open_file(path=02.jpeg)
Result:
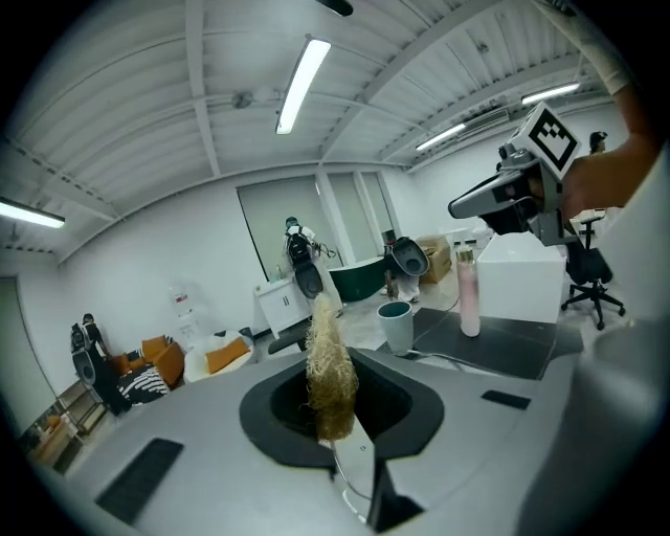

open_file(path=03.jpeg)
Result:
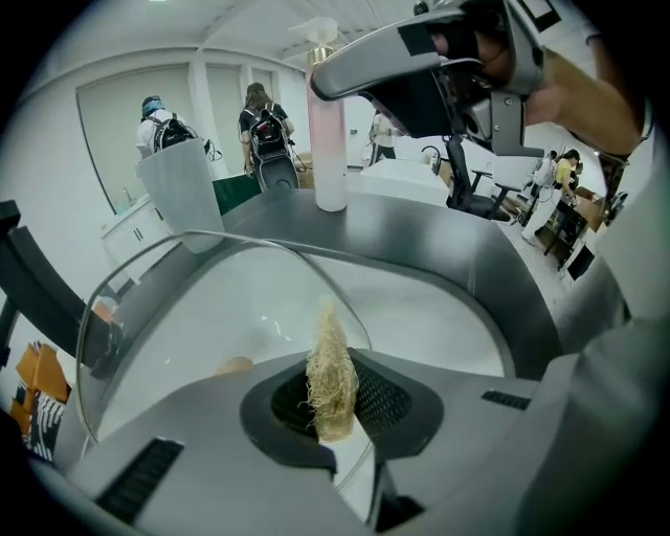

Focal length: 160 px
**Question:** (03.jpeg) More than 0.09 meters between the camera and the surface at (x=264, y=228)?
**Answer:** yes

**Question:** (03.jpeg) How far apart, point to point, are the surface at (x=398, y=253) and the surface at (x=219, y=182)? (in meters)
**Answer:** 2.30 meters

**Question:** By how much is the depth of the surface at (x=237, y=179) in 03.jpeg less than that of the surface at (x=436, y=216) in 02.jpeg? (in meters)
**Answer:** 2.41 meters

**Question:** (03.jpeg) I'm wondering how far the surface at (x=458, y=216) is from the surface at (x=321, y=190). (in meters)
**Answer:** 0.22 meters

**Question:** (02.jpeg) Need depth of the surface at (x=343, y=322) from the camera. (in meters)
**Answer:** 2.15 meters

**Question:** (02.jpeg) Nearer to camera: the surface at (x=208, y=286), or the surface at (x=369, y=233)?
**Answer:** the surface at (x=208, y=286)

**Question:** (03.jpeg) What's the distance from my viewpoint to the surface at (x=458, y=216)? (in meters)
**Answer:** 0.21 meters

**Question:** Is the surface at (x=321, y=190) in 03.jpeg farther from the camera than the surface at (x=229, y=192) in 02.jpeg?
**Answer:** no

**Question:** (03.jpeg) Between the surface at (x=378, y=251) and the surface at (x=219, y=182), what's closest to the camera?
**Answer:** the surface at (x=378, y=251)

